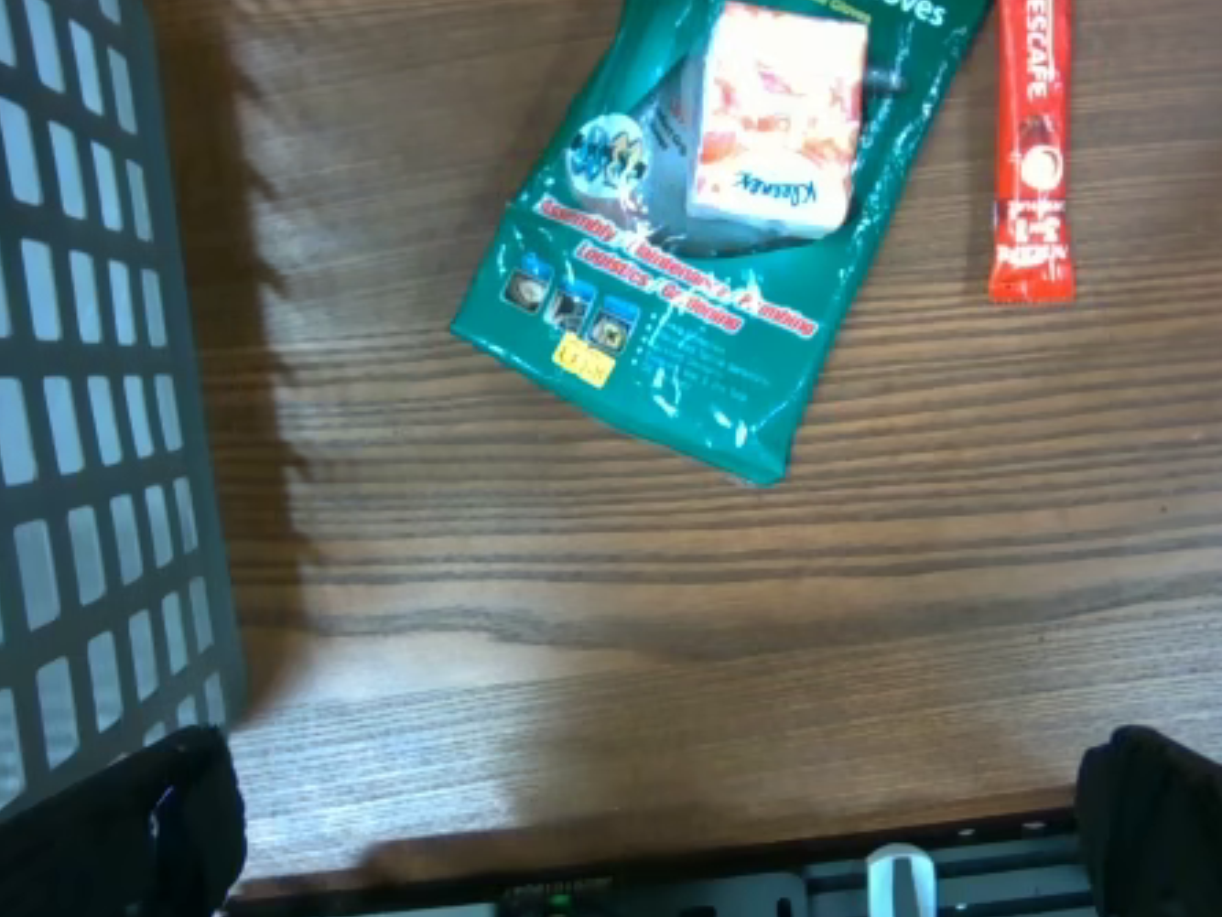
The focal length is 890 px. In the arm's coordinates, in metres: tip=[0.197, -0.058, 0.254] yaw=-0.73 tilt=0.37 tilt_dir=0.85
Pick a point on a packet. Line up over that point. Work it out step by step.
Packet: pixel (698, 212)
Going straight down, the gripper lands at: (671, 485)
Error right in the picture ≈ 0.009 m
Error up in the picture ≈ 0.102 m
Picture right, in the arm's axes = (cos(yaw), sin(yaw)) = (cos(-0.73), sin(-0.73)) = (0.745, -0.667)
Picture up, in the arm's axes = (-sin(yaw), cos(yaw)) = (0.667, 0.745)
Move = error right × picture right + error up × picture up = 0.009 × (0.745, -0.667) + 0.102 × (0.667, 0.745) = (0.075, 0.070) m
Target = tip + move = (0.197, -0.058) + (0.075, 0.070) = (0.272, 0.012) m
Length of the move = √(0.075² + 0.070²) = 0.103 m
Lined up before moving (within 0.02 m)? 0.103 ≥ 0.02, so no
